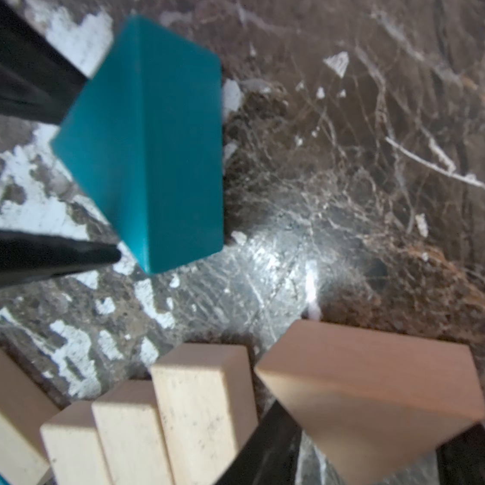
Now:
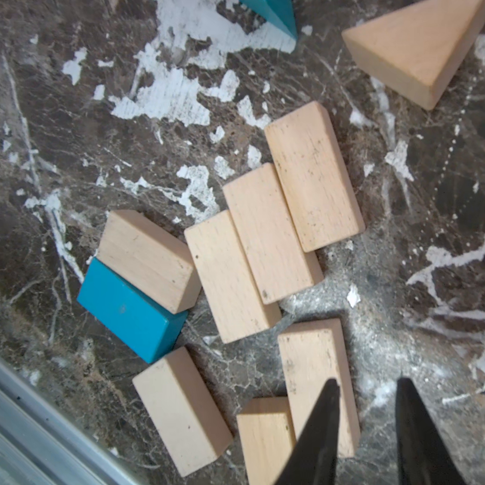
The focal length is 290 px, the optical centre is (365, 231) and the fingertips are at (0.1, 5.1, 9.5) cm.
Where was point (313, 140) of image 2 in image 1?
[211, 414]
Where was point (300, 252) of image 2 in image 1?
out of view
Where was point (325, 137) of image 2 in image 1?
[226, 416]
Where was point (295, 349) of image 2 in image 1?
out of view
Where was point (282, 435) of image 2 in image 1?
out of view
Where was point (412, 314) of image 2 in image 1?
out of view
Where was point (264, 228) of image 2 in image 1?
[139, 473]
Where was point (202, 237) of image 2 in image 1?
[63, 444]
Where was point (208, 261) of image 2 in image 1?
[67, 470]
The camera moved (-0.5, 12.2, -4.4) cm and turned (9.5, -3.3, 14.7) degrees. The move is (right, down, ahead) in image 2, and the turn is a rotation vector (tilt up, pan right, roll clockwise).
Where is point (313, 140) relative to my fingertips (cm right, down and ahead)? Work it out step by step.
Match in image 1: (211, 414)
Lens distortion: small
With the camera's turn undone = (211, 414) rotated by (-9.5, 3.3, -14.7) degrees = (275, 520)
Parallax in y = 520 - 140 = 380 px
Pixels from centre = 520 - 231 = 289 px
Depth = (focal length * move down - pixels from centre * move ahead) / parallax = (290 * 12.2 - 289 * (-4.4)) / 380 = (3538 - (-1271.6)) / 380 = 4809.6 / 380 = 12.7 cm
Right of the camera ≈ -2.3 cm
Down from the camera ≈ -3.7 cm
Offset = (right, down, depth) - fingertips = (-2.3, -3.7, 12.7) - (0.1, 5.1, 9.5) = (-2.4, -8.8, 3.2) cm
Would closing now pinch that exact spot? no
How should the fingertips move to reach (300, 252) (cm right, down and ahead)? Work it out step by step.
Match in image 1: out of view, so can't triangulate
Depth ≈ 13.8 cm
Right of the camera = (x - centre x) * depth / focal length = (300 - 365) * 13.8 / 290 = -3.1 cm
Down from the camera = (y - centre y) * depth / focal length = (252 - 231) * 13.8 / 290 = 1.0 cm
Offset = (right, down, depth) - fingertips = (-3.1, 1.0, 13.8) - (0.1, 5.1, 9.5) = (-3.2, -4.1, 4.3) cm
Would closing now pinch that exact spot? no
